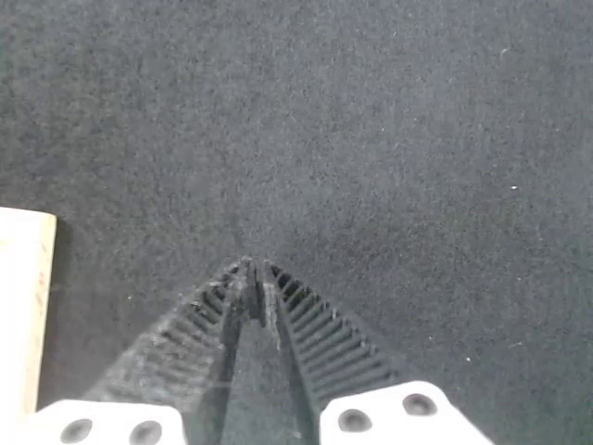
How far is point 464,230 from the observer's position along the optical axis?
0.482ft

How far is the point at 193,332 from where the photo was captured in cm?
9.6

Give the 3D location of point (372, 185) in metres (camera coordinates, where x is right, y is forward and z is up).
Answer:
(0.028, 0.145, 0.010)

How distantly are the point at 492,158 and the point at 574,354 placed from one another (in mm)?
76

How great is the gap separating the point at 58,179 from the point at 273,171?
7.0 cm

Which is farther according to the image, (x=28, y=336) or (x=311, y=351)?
(x=28, y=336)

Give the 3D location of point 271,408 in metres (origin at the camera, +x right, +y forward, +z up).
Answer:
(-0.006, 0.144, -0.066)

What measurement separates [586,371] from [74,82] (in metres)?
0.203

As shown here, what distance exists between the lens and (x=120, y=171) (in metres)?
0.140

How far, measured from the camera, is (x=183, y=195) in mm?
141

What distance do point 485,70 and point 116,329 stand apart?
153mm

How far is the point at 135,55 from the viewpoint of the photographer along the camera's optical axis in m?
0.139

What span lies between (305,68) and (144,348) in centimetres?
10.0

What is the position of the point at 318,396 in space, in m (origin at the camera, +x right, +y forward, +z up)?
(0.005, 0.082, -0.036)

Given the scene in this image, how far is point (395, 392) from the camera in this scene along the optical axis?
80 mm

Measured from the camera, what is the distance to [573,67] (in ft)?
0.487

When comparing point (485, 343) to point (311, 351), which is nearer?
point (311, 351)

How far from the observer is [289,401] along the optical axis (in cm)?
14.5

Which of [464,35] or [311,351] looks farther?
[464,35]

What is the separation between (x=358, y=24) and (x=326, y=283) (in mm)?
88

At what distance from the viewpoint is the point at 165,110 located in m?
0.140
